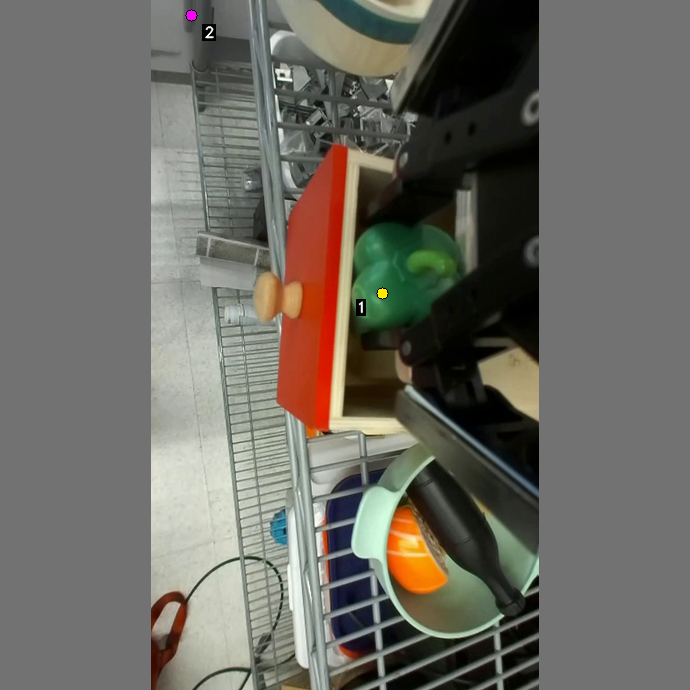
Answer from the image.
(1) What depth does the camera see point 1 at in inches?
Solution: That's 5.6 inches.
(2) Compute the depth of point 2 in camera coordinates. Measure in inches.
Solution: Looks like 26.1 inches.
